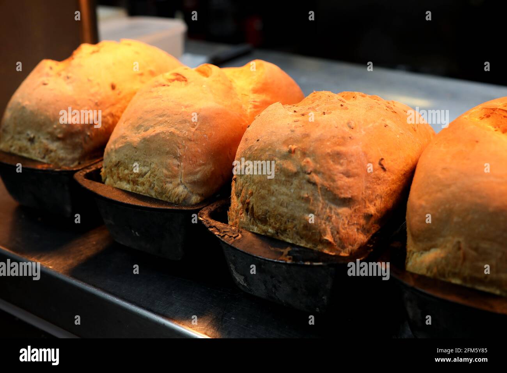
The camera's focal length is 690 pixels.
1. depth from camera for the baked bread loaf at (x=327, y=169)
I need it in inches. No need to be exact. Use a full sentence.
From the viewpoint of this photo, the baked bread loaf at (x=327, y=169) is 19 in away.
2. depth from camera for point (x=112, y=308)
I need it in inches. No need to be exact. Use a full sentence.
From the viewpoint of this photo, point (x=112, y=308) is 22 in away.
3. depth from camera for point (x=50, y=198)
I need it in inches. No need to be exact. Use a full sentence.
From the viewpoint of this photo, point (x=50, y=198) is 26 in away.
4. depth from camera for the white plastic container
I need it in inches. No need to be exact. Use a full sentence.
From the viewpoint of this photo, the white plastic container is 43 in away.
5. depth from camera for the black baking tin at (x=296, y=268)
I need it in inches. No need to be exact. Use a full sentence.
From the viewpoint of this photo, the black baking tin at (x=296, y=268) is 19 in away.
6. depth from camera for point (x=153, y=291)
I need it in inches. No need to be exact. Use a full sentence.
From the viewpoint of this photo, point (x=153, y=291) is 23 in away.
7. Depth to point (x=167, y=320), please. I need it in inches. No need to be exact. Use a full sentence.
The depth of point (x=167, y=320) is 21 in.
